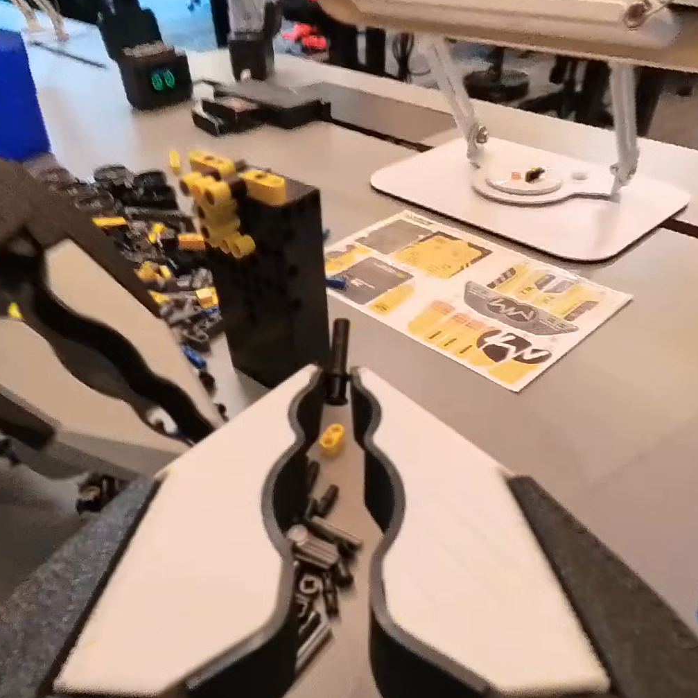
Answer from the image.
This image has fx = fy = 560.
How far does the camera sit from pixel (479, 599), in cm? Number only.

7

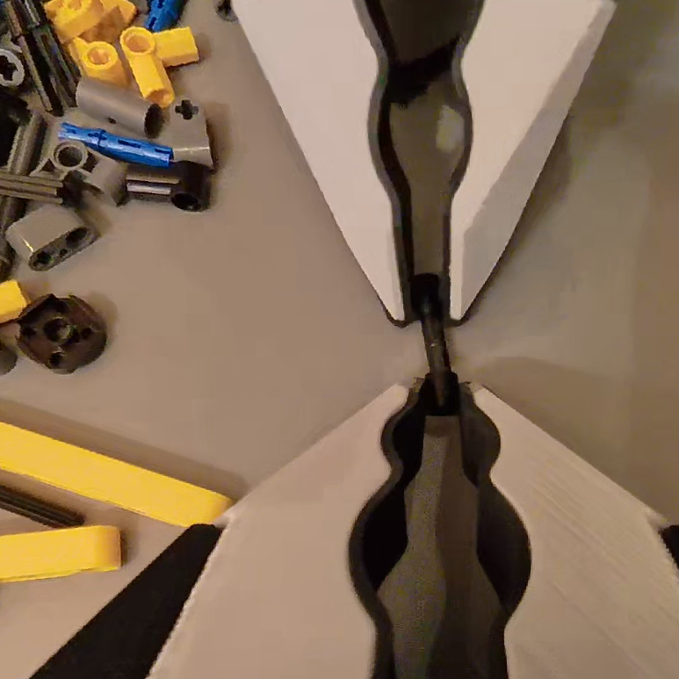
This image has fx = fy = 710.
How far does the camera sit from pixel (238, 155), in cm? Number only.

18

